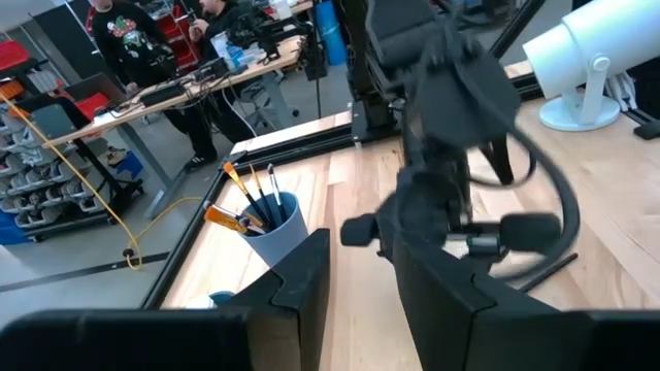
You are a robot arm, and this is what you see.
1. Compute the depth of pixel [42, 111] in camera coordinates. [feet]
6.9
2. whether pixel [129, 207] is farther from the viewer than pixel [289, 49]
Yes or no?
yes
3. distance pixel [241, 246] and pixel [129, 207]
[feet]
9.5
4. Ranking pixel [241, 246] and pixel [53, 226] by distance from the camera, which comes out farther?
pixel [53, 226]
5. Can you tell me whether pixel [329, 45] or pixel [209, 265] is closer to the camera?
pixel [209, 265]
